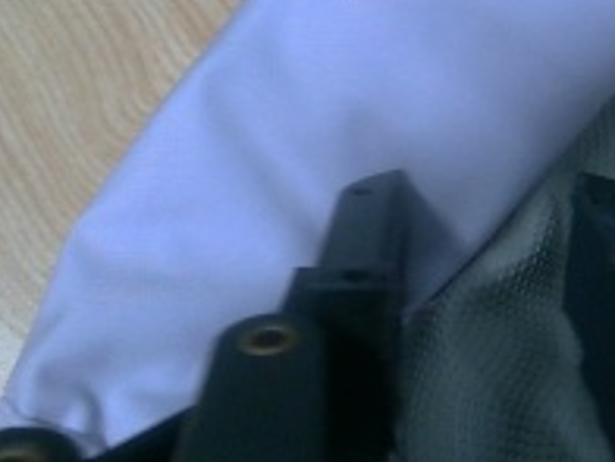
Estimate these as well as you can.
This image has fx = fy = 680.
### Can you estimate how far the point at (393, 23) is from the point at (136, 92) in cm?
7.5 cm.

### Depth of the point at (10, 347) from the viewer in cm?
13.4 cm.

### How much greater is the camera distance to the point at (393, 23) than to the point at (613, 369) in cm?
2.1 cm.

